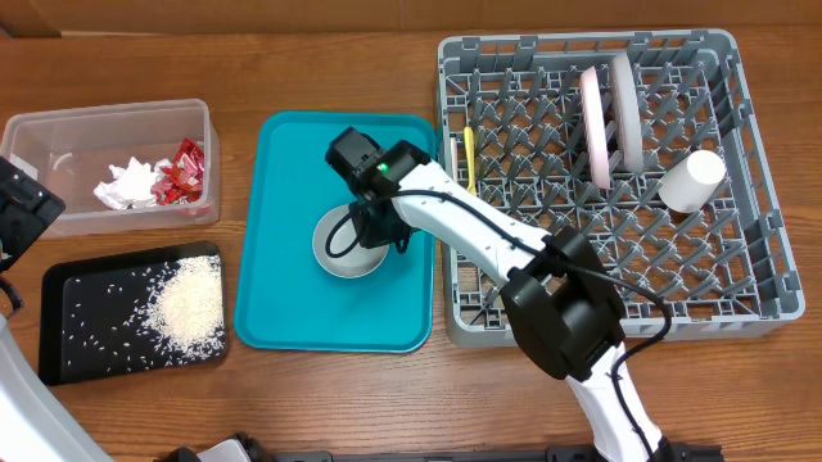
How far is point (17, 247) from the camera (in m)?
0.457
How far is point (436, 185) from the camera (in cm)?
60.7
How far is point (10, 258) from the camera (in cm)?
45.6
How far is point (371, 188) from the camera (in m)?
0.647
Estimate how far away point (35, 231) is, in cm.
46.2
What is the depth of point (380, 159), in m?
0.655
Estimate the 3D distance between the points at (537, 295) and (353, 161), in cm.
30.3
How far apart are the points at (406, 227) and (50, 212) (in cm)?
44.2
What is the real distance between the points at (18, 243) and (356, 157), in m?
0.360
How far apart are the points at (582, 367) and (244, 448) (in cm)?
39.8
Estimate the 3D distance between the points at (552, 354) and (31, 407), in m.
0.391
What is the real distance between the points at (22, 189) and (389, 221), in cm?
39.2
